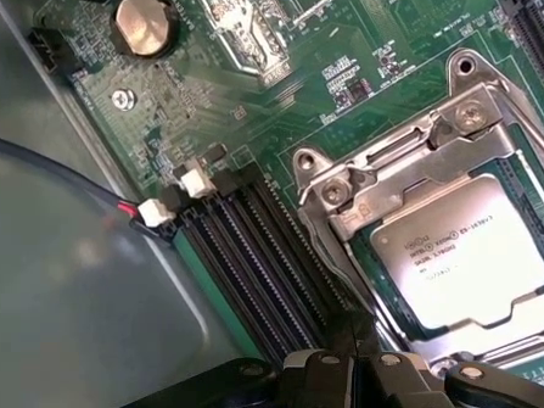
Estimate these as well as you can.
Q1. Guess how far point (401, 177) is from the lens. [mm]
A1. 142 mm

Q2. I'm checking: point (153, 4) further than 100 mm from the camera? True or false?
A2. True

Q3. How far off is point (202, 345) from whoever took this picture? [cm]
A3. 17.8 cm

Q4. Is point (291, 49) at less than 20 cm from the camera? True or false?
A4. True

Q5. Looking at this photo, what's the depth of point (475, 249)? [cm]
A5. 13.9 cm

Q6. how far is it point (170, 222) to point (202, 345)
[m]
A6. 0.048 m

